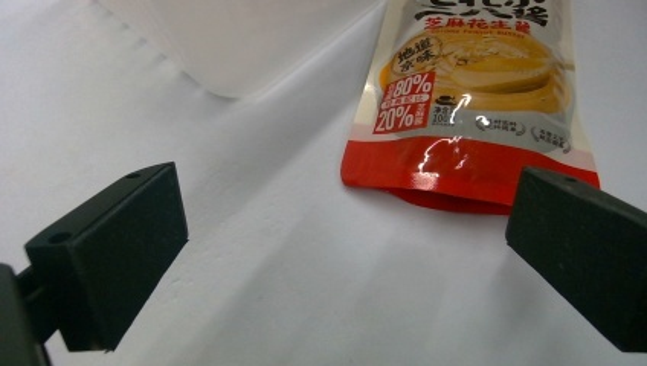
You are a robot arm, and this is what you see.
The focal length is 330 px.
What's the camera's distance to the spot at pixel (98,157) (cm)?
16.7
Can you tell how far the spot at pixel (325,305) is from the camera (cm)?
11.9
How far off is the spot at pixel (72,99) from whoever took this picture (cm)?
19.1
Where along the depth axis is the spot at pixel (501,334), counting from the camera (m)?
0.107
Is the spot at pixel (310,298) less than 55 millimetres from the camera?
No.
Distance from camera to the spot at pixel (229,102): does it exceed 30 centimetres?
No.
